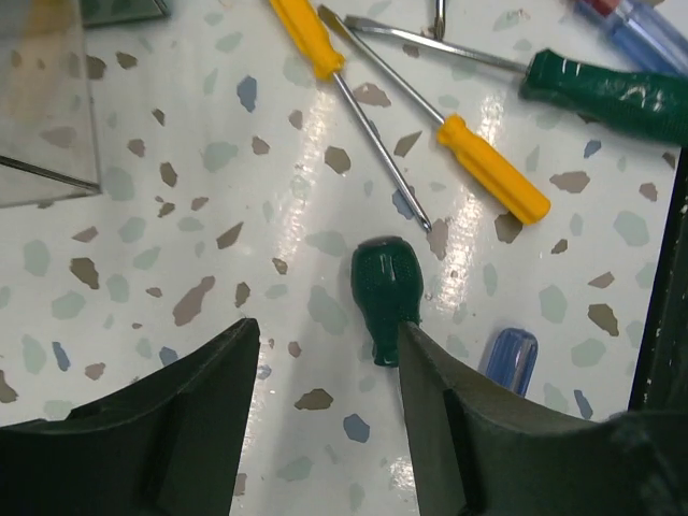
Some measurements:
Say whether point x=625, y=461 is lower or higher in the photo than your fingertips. lower
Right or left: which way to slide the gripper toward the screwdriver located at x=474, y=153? right
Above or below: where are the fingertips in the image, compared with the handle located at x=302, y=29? below
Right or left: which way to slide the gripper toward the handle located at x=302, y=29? left
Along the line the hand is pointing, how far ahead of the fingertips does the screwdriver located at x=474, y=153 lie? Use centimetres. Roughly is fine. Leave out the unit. 10
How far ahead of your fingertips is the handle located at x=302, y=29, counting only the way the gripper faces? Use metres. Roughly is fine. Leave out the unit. 0.15
